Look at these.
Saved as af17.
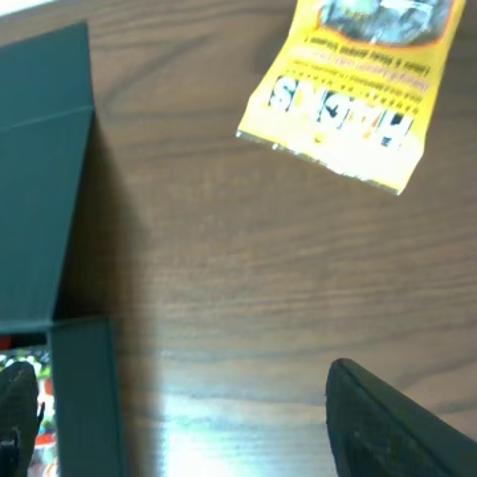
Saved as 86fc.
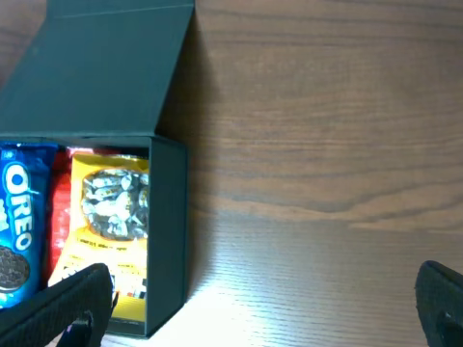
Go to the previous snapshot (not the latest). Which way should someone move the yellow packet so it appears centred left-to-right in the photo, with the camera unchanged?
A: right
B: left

B

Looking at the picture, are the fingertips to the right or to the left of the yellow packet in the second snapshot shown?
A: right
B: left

A

